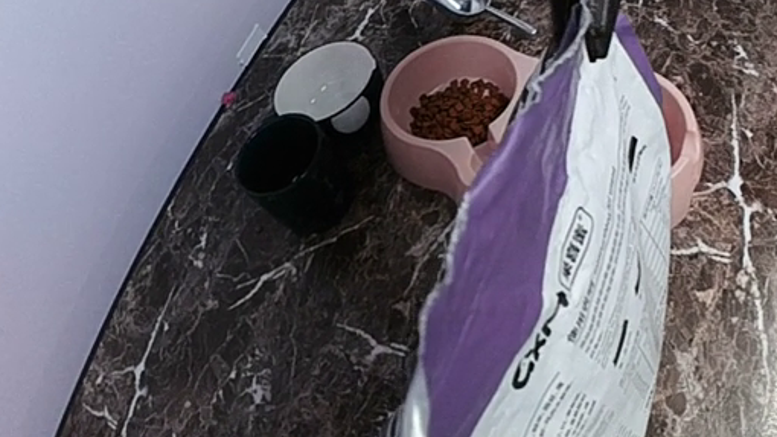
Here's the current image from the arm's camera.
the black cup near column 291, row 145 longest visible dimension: 11.5 centimetres
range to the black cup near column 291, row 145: 48.9 centimetres
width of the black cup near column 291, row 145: 8.1 centimetres
